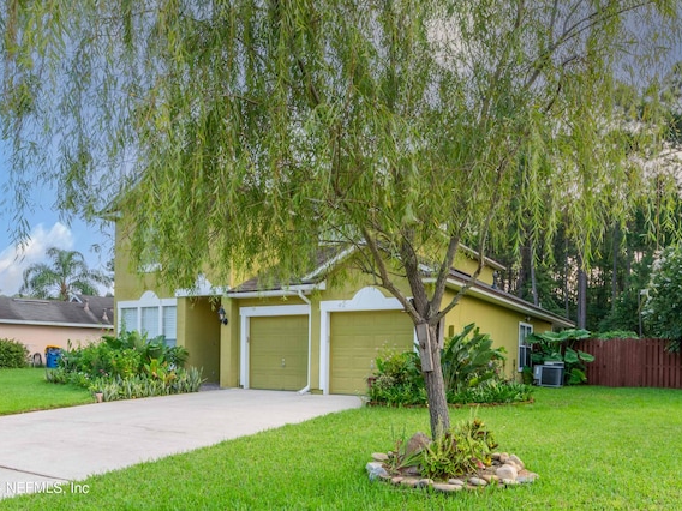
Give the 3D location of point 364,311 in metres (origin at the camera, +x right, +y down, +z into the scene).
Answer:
(0.56, 1.34, 14.20)

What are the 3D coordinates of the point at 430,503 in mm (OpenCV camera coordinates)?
(776, 2150, 5139)

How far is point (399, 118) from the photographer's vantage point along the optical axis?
4.55m

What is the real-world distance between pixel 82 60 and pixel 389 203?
8.39 feet

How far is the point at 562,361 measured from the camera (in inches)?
706

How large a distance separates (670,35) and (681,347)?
49.8ft

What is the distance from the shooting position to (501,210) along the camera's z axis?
550cm

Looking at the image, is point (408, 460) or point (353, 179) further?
point (408, 460)

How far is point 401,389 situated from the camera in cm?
1186

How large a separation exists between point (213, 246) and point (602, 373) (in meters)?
16.7

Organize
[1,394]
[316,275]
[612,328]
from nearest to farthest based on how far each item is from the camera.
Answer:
[316,275]
[1,394]
[612,328]

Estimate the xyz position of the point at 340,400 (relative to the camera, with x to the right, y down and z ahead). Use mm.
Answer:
(-13, 3228, 13227)

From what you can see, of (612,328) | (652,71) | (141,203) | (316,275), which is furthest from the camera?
(612,328)

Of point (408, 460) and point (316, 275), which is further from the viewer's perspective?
point (316, 275)

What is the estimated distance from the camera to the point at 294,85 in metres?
4.91

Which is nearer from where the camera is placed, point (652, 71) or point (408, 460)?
point (652, 71)

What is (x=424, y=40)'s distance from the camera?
4928 millimetres

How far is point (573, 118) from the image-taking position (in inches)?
197

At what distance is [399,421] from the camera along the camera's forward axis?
949 centimetres

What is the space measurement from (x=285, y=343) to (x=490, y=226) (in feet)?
35.5

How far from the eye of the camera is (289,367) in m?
15.7

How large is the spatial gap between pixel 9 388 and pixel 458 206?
46.3ft

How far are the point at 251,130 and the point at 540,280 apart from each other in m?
30.8
